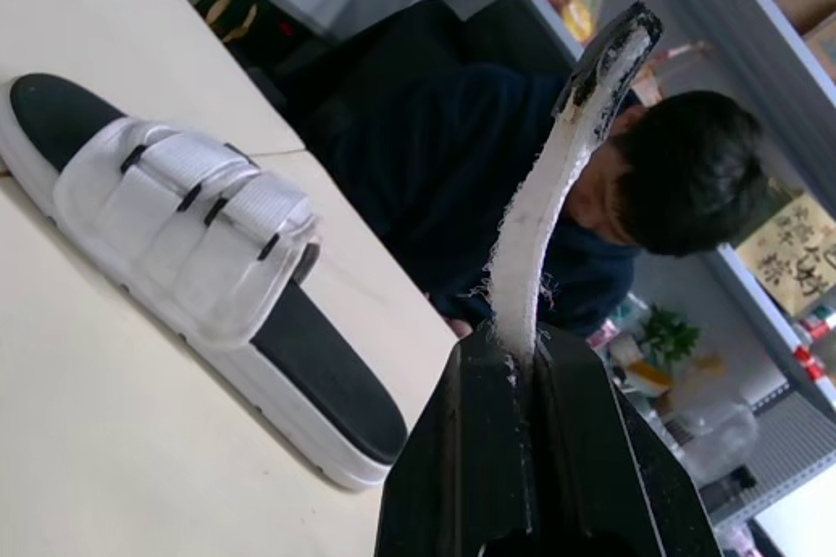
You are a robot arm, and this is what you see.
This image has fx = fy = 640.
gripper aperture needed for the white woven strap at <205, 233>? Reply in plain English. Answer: The estimated width of the white woven strap at <205, 233> is 103 mm.
